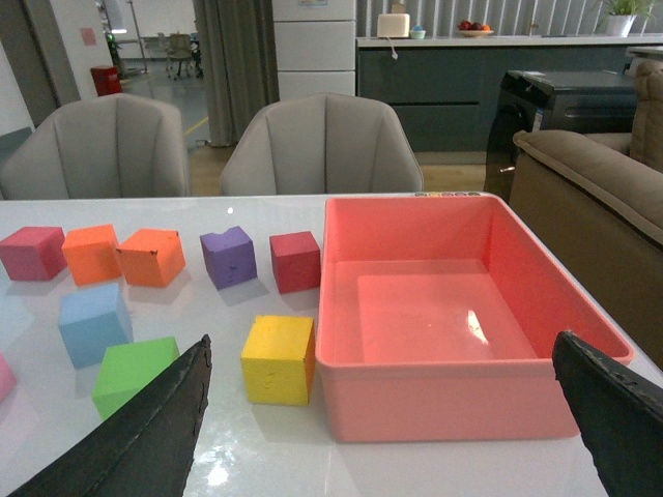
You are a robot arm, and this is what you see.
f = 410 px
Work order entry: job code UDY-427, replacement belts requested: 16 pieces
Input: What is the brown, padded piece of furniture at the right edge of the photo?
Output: A sofa
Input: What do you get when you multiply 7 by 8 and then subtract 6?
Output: You get 50, since 7 times 8 is 56 and 56 minus 6 is 50.
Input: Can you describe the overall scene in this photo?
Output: A glossy white table holds a scattering of colorful blocks on the left and an empty salmon-pink bin on the right, with dark gripper fingers at the lower edges. Behind the table are two grey chairs, a brown sofa and a kitchen-like area with dark cabinets and a light countertop.
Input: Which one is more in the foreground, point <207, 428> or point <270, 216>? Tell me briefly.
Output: From the camera's viewpoint, the closer of point <207, 428> and point <270, 216> is point <207, 428>.
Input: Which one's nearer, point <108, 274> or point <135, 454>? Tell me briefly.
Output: Weighing point <108, 274> against point <135, 454> for camera distance, the nearer is point <135, 454>.
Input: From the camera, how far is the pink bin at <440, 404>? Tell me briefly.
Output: The camera sees the pink bin at <440, 404> at a depth of 33.1 cm.
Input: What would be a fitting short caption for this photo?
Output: Colored blocks beside an empty bin
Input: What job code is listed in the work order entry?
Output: The job code listed is UDY-427.
